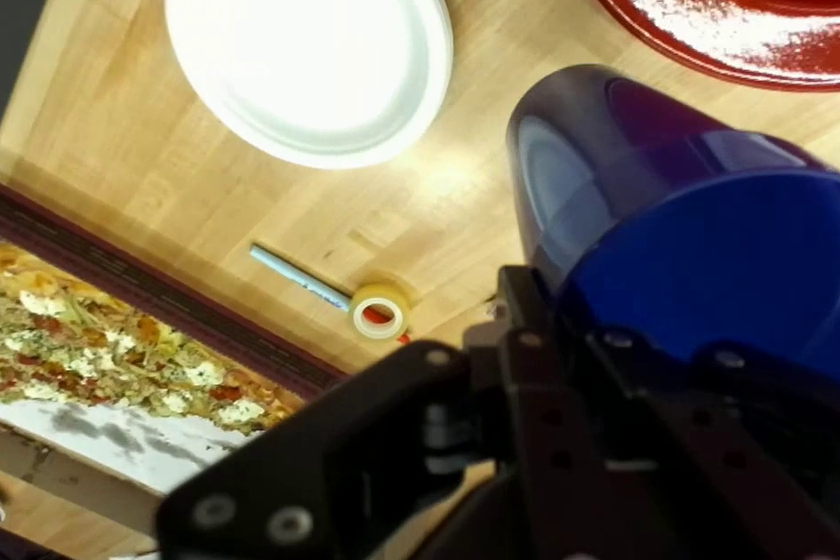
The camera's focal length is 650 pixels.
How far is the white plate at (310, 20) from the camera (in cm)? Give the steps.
Actual span ≈ 15.1 cm
Edges: (172, 44), (451, 44)
Span in the image = 451 - 172 = 279 px
Depth = focal length · actual span / span in the image = 650 · 15.1 / 279 = 35.2 cm
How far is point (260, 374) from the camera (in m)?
0.518
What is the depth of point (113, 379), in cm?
62.6
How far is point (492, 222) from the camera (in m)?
0.423
